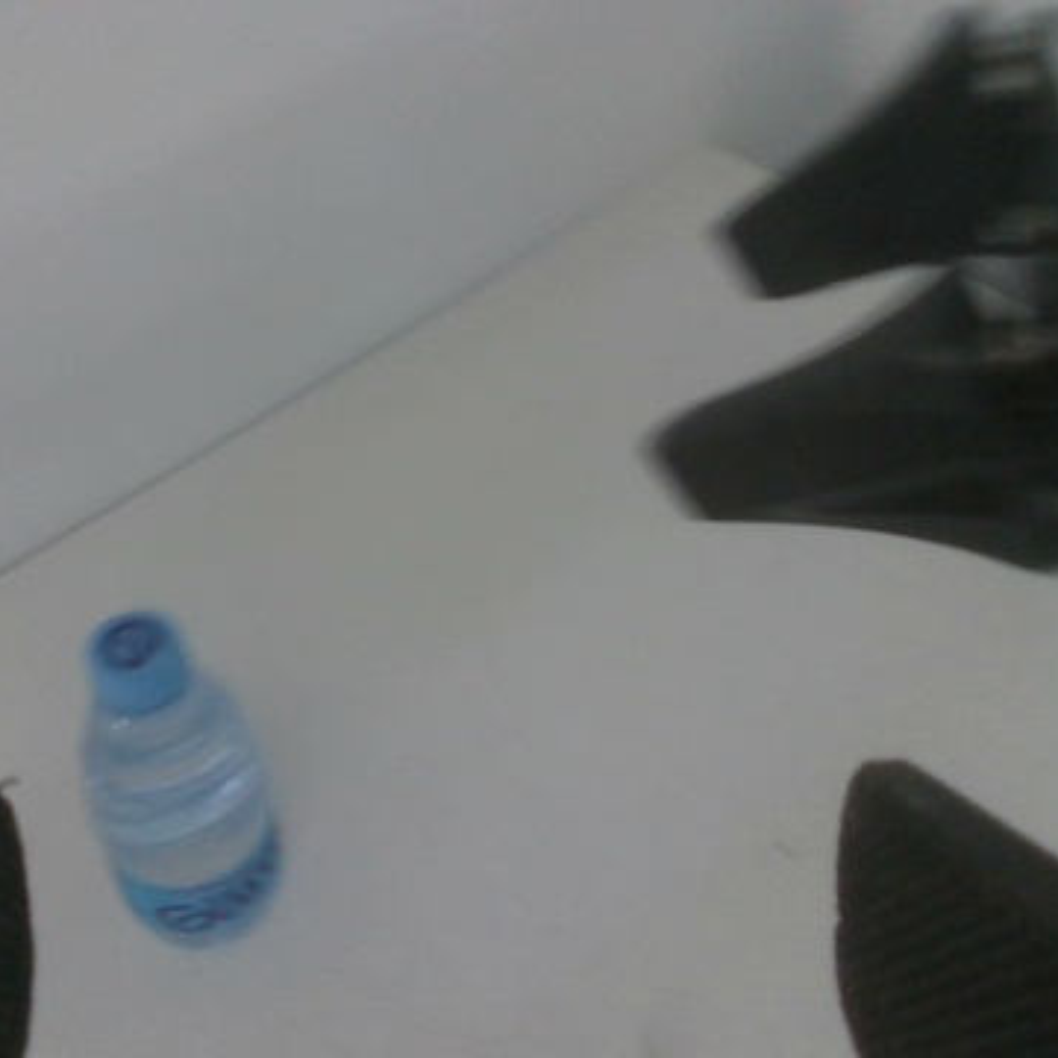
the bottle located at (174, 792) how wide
about 62 millimetres
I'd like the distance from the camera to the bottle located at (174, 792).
about 432 millimetres
